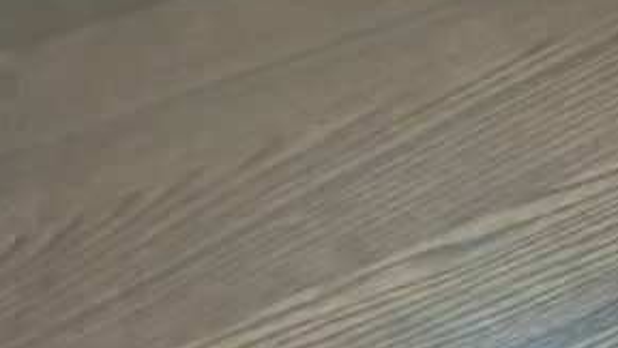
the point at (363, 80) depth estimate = 44.5 cm
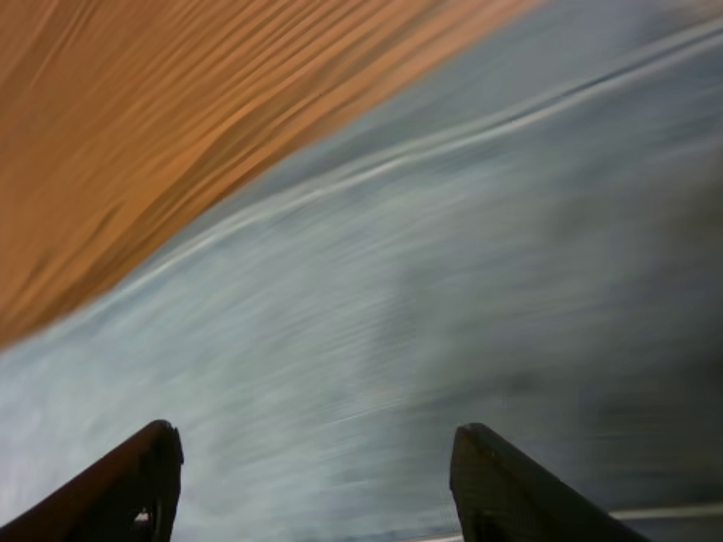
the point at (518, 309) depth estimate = 16.2 cm
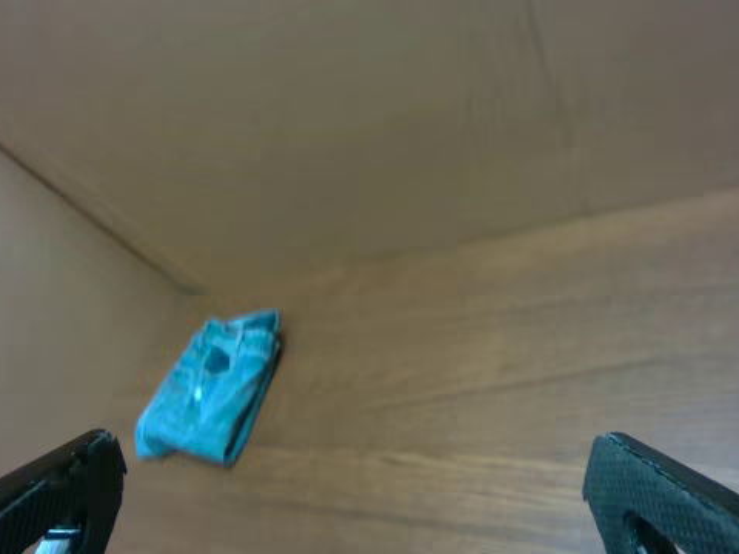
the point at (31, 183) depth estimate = 95.8 cm
